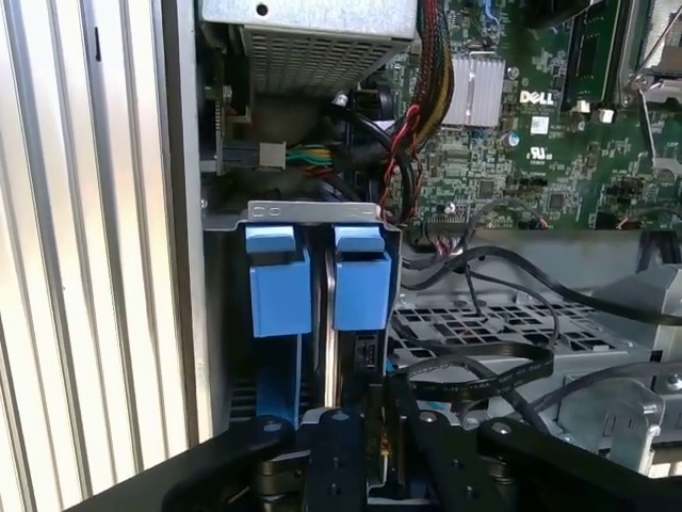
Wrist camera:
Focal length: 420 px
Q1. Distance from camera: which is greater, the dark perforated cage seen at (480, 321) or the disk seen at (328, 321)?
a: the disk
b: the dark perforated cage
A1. b: the dark perforated cage

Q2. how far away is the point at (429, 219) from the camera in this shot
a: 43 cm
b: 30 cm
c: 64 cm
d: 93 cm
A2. b: 30 cm

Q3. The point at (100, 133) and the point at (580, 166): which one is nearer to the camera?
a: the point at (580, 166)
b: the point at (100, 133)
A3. b: the point at (100, 133)

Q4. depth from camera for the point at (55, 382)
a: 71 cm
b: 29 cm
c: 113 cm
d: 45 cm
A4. b: 29 cm

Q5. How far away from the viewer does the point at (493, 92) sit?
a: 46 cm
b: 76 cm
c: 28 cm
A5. c: 28 cm

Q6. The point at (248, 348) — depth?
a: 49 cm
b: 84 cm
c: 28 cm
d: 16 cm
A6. c: 28 cm

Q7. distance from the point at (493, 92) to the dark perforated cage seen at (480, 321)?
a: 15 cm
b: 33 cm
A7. a: 15 cm

